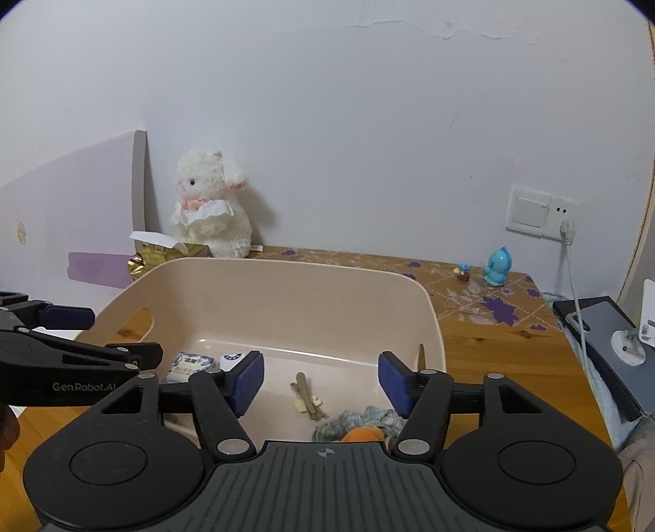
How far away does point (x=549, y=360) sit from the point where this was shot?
33.1 centimetres

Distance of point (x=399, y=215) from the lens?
55.3 centimetres

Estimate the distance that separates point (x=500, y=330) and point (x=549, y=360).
8.8 centimetres

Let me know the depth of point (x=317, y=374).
32.8 centimetres

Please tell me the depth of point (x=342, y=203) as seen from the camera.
56.5 centimetres

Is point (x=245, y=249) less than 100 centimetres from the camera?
yes

